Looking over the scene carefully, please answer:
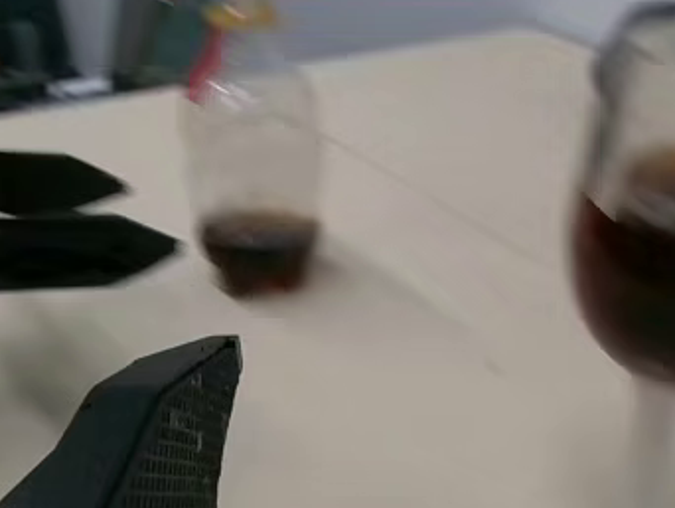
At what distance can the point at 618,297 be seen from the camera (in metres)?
0.18

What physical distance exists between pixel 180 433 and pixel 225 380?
0.02 meters

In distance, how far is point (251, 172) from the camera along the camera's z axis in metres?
0.38

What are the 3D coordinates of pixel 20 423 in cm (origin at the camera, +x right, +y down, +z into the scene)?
(-13.1, 7.1, 33.1)

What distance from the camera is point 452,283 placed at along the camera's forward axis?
0.43 metres

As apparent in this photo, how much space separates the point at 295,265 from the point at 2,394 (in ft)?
0.49

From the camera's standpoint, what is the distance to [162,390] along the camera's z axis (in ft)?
0.26

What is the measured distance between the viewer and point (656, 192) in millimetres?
172

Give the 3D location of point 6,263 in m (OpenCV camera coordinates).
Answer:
(-0.122, 0.004, 0.298)

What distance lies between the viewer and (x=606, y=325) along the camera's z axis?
19.2 centimetres

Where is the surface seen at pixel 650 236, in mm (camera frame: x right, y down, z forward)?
(72, -4, 174)

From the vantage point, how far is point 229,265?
15.98 inches

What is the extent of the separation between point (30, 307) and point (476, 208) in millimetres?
270

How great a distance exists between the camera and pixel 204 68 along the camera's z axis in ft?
1.20

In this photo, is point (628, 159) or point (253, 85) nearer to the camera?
point (628, 159)

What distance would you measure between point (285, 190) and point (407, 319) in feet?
0.29

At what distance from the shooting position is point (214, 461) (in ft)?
0.30

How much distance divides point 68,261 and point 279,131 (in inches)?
4.55

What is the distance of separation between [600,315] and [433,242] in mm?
277
